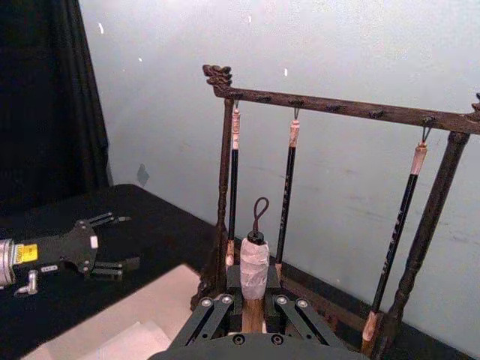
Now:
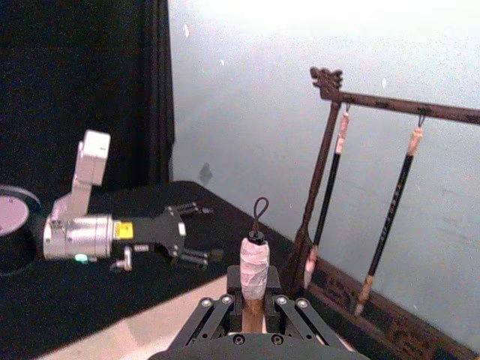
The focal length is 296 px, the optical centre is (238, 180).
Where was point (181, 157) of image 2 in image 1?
[117, 160]
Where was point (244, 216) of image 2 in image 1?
[183, 214]
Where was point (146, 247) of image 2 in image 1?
[55, 267]
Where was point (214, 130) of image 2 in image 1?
[143, 130]
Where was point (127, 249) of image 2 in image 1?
[31, 272]
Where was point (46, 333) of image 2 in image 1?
out of view
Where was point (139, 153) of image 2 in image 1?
[70, 161]
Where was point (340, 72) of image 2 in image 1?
[229, 68]
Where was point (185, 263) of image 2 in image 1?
[99, 277]
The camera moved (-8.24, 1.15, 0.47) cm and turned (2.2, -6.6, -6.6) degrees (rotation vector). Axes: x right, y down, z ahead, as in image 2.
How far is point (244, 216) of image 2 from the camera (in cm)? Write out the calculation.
In image 1: (183, 214)
Lens distortion: small
Without the rotation = (183, 214) rotated by (-2.2, 6.6, 6.6) degrees = (213, 220)
Disparity in x = 213 − 244 = -31 px
Pixels from centre = 213 − 238 = -25 px
Depth = (focal length × move right − pixels from centre × move ahead) / disparity = (296 × (-8.24) − (-25) × 0.47) / (-31) = (-2439.04 − (-11.75)) / (-31) = -2427.29 / (-31) = 78.3 cm
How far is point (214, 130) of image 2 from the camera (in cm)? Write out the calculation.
In image 1: (143, 130)
Lens distortion: small
Without the rotation = (143, 130) rotated by (-2.2, 6.6, 6.6) degrees = (185, 135)
Disparity in x = 185 − 214 = -29 px
Pixels from centre = 185 − 238 = -53 px
Depth = (focal length × move right − pixels from centre × move ahead) / disparity = (296 × (-8.24) − (-53) × 0.47) / (-29) = (-2439.04 − (-24.91)) / (-29) = -2414.13 / (-29) = 83.2 cm
